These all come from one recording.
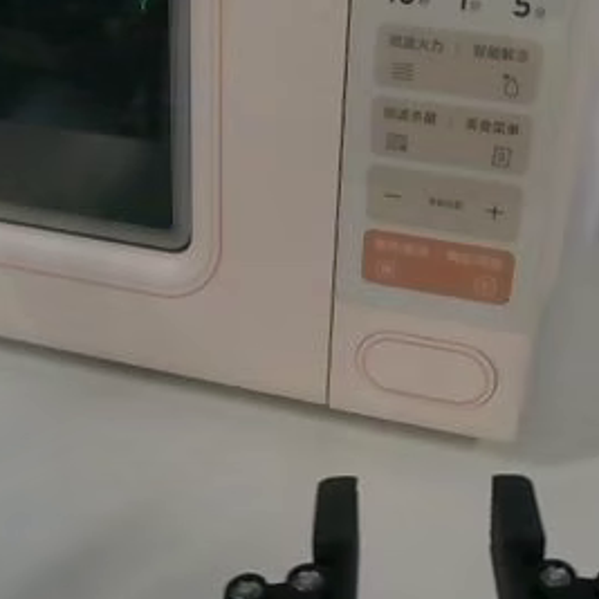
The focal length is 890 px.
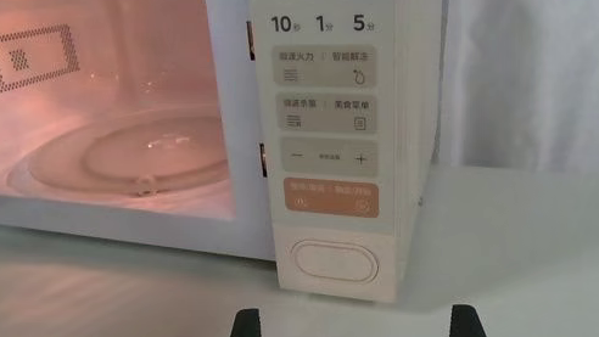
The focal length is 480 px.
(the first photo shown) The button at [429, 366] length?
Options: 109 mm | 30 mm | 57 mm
57 mm
